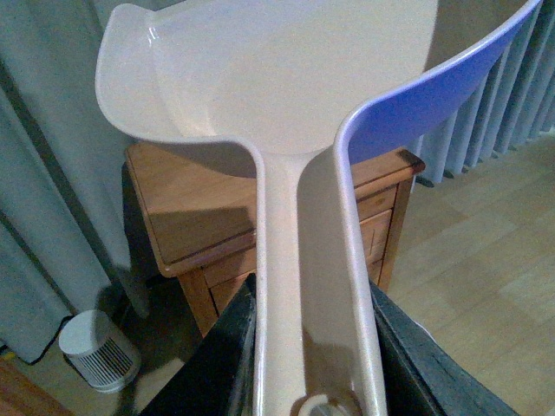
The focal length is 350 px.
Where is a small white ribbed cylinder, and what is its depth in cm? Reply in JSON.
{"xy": [101, 348], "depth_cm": 74.9}
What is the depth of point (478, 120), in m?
1.253
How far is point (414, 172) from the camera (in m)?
0.624
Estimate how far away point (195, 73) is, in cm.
23.8
